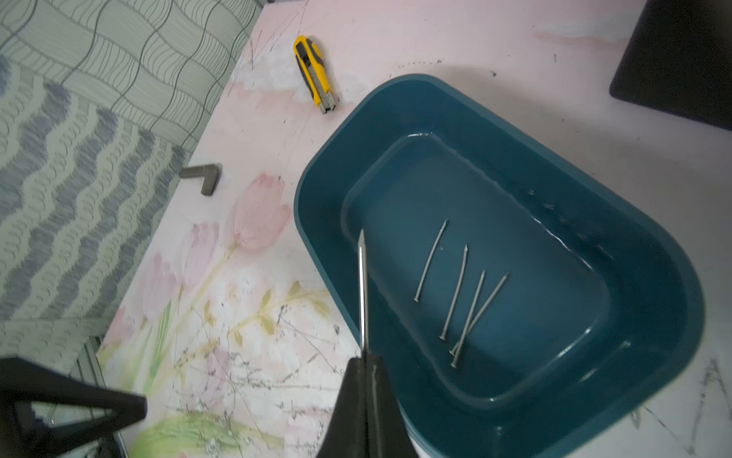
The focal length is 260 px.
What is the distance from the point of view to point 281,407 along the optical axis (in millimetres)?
267

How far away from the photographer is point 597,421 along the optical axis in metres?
0.114

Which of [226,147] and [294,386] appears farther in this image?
[226,147]

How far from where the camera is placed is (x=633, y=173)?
181 mm

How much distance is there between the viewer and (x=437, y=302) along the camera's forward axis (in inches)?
8.58

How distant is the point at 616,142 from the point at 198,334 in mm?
491

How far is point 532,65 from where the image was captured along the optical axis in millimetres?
233

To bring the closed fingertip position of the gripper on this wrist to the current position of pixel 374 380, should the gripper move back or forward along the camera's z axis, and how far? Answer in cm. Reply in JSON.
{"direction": "back", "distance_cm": 1.7}

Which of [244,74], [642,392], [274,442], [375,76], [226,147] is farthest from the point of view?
[244,74]

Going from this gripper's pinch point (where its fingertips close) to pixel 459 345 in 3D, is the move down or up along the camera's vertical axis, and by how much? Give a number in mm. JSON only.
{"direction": "down", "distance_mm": 38}

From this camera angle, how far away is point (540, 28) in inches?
9.34

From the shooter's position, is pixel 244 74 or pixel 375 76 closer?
pixel 375 76

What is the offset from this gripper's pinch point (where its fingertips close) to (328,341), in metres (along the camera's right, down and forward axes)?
(-0.035, 0.061, 0.165)

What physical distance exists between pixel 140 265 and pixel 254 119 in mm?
340

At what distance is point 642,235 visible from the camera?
125 mm

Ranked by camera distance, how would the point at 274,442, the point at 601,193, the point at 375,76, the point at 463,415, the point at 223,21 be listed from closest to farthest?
1. the point at 601,193
2. the point at 463,415
3. the point at 274,442
4. the point at 375,76
5. the point at 223,21

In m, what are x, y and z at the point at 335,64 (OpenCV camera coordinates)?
(-0.038, -0.208, 0.359)

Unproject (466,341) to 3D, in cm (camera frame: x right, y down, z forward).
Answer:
(8.1, 8.6, 20.1)

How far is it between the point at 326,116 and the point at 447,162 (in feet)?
0.590

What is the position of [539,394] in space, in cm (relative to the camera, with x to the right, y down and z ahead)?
(11.2, 10.1, 16.2)

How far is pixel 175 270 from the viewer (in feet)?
1.380

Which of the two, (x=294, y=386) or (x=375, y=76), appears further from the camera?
(x=375, y=76)

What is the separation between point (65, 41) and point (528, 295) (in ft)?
2.108

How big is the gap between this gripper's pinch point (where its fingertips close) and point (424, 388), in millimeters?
115

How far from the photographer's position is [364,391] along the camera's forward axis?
75mm

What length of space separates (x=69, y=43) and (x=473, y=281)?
606 mm

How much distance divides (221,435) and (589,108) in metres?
0.472
